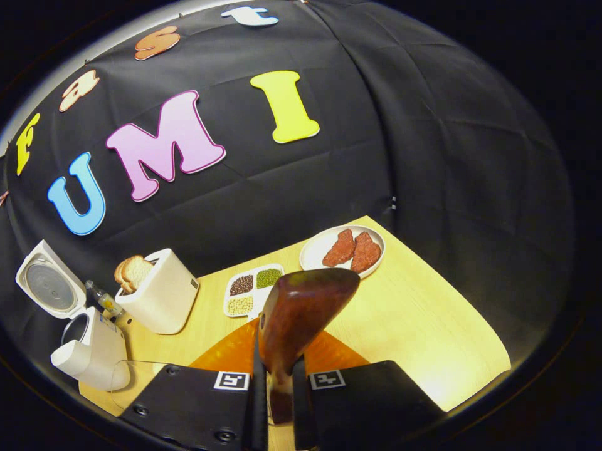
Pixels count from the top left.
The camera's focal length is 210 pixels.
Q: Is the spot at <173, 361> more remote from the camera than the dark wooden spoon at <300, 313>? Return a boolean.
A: True
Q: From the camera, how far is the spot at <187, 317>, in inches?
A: 15.9 in
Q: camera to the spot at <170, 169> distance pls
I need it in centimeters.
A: 50.5 cm
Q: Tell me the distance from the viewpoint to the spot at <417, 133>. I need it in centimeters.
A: 56.5 cm
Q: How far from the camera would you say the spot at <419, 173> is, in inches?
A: 25.5 in
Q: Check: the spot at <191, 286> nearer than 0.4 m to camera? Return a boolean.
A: False
